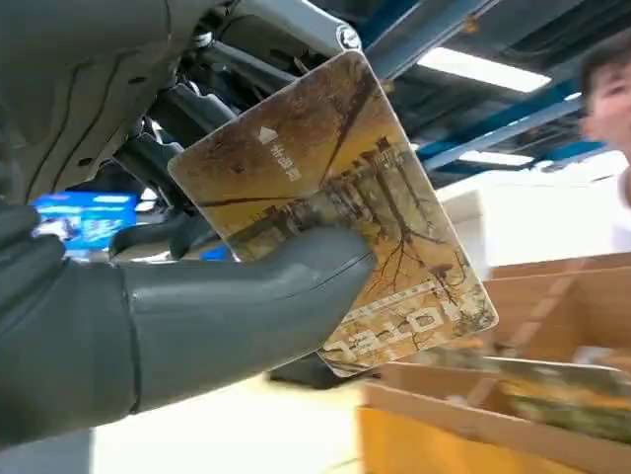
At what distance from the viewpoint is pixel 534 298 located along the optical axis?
1.047 feet

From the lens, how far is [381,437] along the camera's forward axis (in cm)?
28.8

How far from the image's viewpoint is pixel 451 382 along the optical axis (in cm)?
25.8

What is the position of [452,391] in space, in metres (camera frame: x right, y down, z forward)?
(0.085, 0.096, 0.257)

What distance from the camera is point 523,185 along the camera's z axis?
1.677 feet

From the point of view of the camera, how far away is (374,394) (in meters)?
0.293

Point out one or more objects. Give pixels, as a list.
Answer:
- card (350, 211)

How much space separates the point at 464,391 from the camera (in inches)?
9.81

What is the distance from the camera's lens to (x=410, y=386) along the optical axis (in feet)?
0.942

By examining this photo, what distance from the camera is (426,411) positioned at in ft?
0.824
